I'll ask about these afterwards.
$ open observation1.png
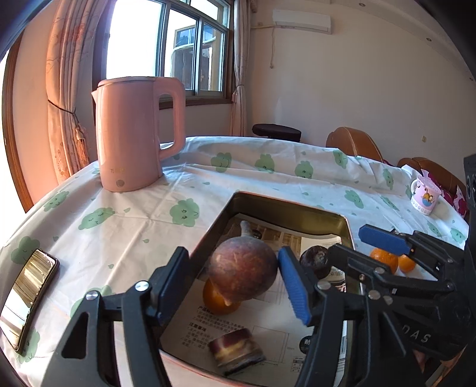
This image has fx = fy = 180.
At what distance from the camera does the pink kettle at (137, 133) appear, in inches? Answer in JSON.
{"answer_in": 10.8}

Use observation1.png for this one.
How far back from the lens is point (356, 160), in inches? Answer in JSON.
{"answer_in": 15.9}

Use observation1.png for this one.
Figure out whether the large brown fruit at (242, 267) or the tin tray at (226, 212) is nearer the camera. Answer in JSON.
{"answer": "large brown fruit"}

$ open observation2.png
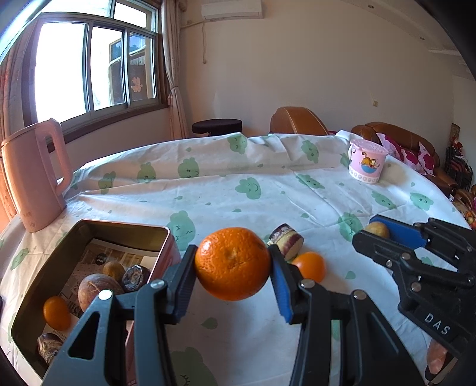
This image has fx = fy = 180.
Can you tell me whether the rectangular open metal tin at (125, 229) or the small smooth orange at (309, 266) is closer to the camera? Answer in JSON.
{"answer": "small smooth orange"}

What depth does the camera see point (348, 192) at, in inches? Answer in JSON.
{"answer_in": 11.9}

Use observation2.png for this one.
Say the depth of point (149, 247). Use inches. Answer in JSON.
{"answer_in": 7.7}

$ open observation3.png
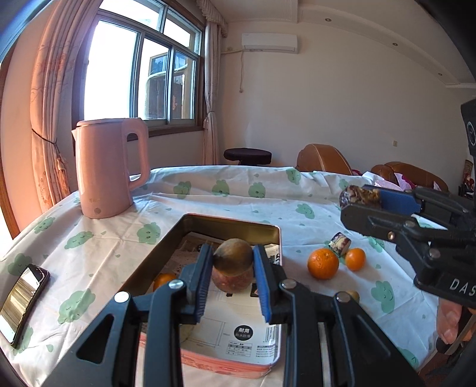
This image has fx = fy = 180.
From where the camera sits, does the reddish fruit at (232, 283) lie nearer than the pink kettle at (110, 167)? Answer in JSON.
{"answer": true}

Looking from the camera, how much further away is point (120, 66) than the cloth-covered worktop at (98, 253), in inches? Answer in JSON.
{"answer_in": 26.2}

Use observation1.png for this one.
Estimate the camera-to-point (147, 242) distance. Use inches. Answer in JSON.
{"answer_in": 8.0}

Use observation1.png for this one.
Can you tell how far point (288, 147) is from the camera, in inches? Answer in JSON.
{"answer_in": 16.1}

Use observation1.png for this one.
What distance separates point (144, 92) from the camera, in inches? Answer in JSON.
{"answer_in": 9.6}

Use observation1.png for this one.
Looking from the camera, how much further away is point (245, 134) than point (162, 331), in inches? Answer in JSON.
{"answer_in": 86.6}

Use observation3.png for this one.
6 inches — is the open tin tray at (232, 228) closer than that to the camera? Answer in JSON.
{"answer": false}

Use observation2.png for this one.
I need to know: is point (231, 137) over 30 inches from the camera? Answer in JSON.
{"answer": false}

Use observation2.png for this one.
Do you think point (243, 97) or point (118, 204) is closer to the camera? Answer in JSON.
{"answer": "point (118, 204)"}

